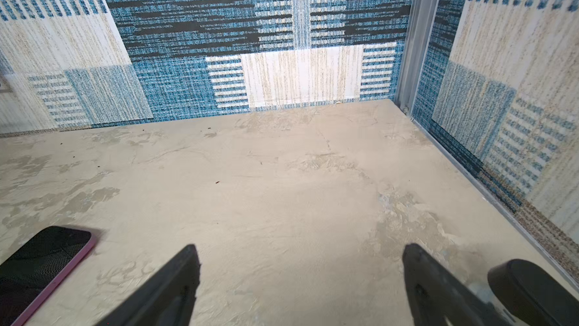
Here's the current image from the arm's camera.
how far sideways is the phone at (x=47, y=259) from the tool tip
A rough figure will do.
It's 26 centimetres left.
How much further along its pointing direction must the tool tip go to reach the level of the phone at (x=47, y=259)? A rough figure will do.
Something like 8 centimetres.
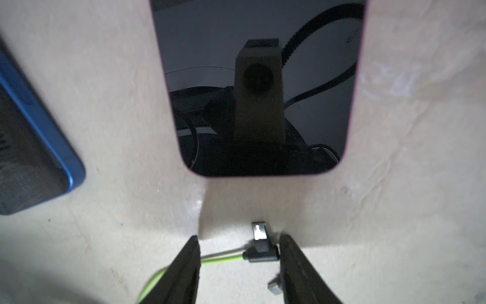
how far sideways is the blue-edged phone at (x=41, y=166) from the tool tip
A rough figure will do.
It's 11 centimetres left.
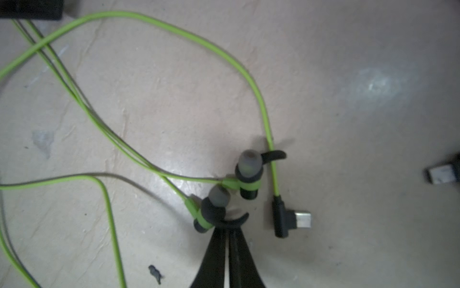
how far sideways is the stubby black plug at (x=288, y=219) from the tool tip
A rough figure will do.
It's 3 centimetres right.
